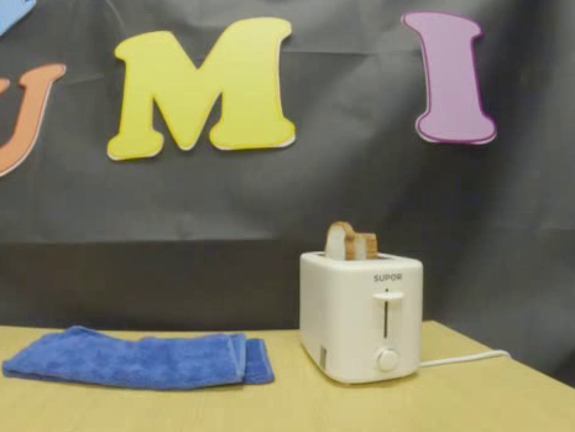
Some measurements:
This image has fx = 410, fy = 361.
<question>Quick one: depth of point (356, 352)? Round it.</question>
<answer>46 centimetres</answer>
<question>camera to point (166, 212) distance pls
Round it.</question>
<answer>74 centimetres</answer>
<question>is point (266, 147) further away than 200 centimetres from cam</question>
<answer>no</answer>
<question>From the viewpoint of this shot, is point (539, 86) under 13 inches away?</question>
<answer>no</answer>
